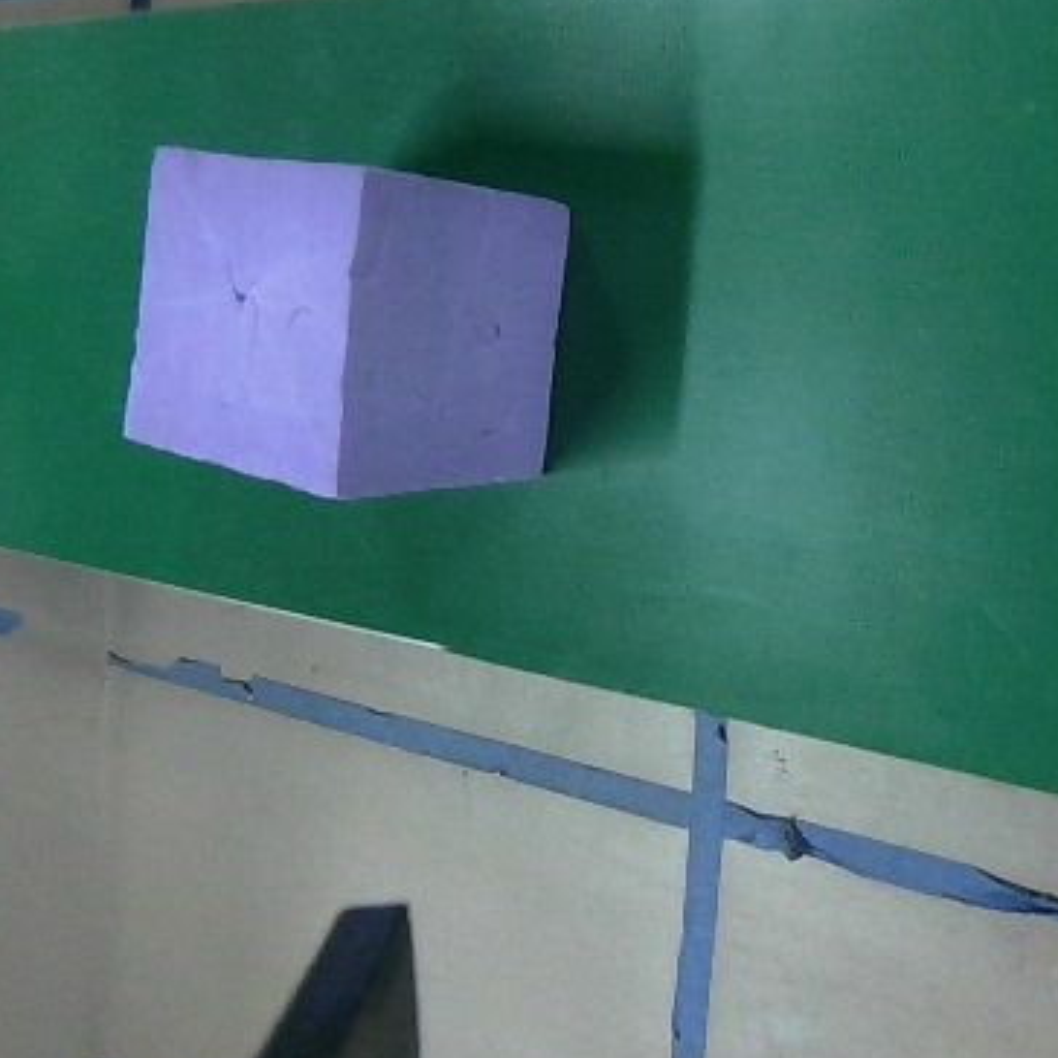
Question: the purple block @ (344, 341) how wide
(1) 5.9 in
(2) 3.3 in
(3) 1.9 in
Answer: (2)

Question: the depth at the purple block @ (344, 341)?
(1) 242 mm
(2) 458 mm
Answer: (1)

